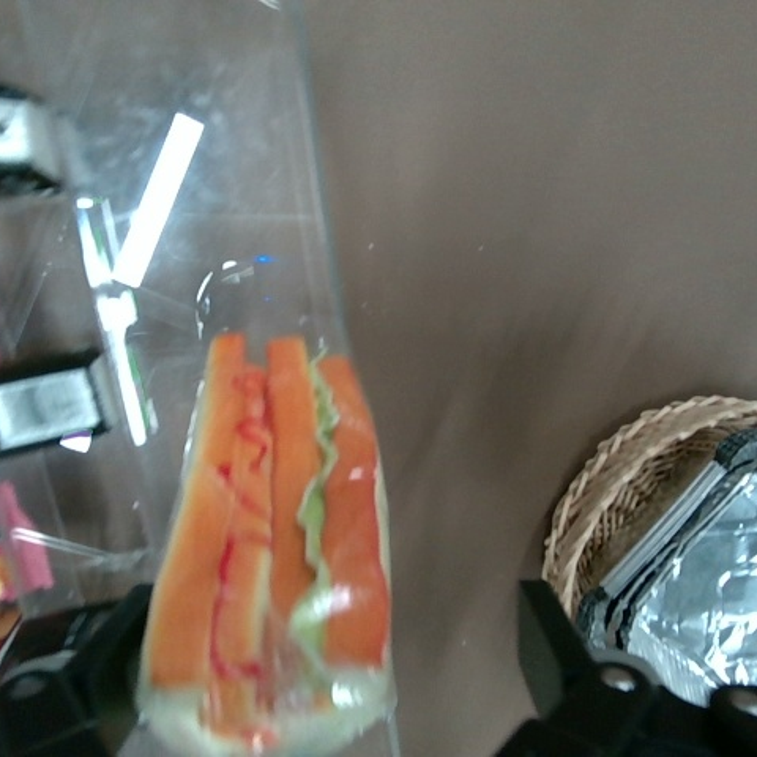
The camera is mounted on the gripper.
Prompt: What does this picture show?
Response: A hot dog in a bun, in clear plastic wrapping, is seen from above near a wicker basket on a brown surface, with black gripper parts at the bottom edge.

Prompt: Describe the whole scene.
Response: A plastic-wrapped hot dog with red sauce and a strip of green lettuce is on the left, next to a clear plastic container or sheet with dark and silvery objects around it. A wicker basket holding shiny silver packages is at the lower right, and the surface behind everything is a plain brown. Black gripper parts reach in from the bottom corners.

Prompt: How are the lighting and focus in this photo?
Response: The image is somewhat soft and blurry, with bright glare on the clear plastic.

Prompt: What movement along the gripper's own three axes takes its tips to the sandwich located at (278, 538), in centimeters?
Response: left by 1.4 cm, up by 2.0 cm and back by 1.8 cm

